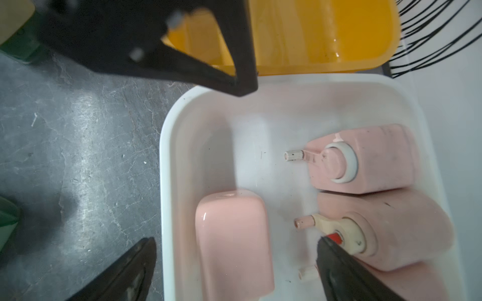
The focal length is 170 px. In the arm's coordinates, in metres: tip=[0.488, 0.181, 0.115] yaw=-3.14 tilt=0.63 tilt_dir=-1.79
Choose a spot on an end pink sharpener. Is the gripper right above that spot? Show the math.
End pink sharpener: at (231, 216)
Going straight down, the gripper lands at: (231, 232)
Gap right in the image ≈ 0.000 m
Gap up in the image ≈ 0.010 m
Image right, in the arm's axes = (cos(yaw), sin(yaw)) = (cos(-3.14), sin(-3.14)) = (-1.000, -0.002)
Image up, in the arm's axes = (-sin(yaw), cos(yaw)) = (0.002, -1.000)
Move = gap right · image right + gap up · image up = 0.000 · (-1.000, -0.002) + 0.010 · (0.002, -1.000) = (0.000, -0.010) m
New position = tip + move = (0.488, 0.181) + (0.000, -0.010) = (0.488, 0.171) m
Length of the move = √(0.000² + (-0.010)²) = 0.010 m
Lined up (within 0.02 m)? 0.010 < 0.02, so yes
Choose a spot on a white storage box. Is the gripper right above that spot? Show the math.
White storage box: at (226, 137)
Going straight down, the gripper lands at: (231, 232)
Gap right in the image ≈ 0.003 m
Gap up in the image ≈ 0.081 m
Image right, in the arm's axes = (cos(yaw), sin(yaw)) = (cos(-3.14), sin(-3.14)) = (-1.000, -0.002)
Image up, in the arm's axes = (-sin(yaw), cos(yaw)) = (0.002, -1.000)
Move = gap right · image right + gap up · image up = 0.003 · (-1.000, -0.002) + 0.081 · (0.002, -1.000) = (-0.003, -0.081) m
New position = tip + move = (0.488, 0.181) + (-0.003, -0.081) = (0.485, 0.100) m
Length of the move = √((-0.003)² + (-0.081)²) = 0.081 m
Lined up (within 0.02 m)? 0.081 ≥ 0.02, so no
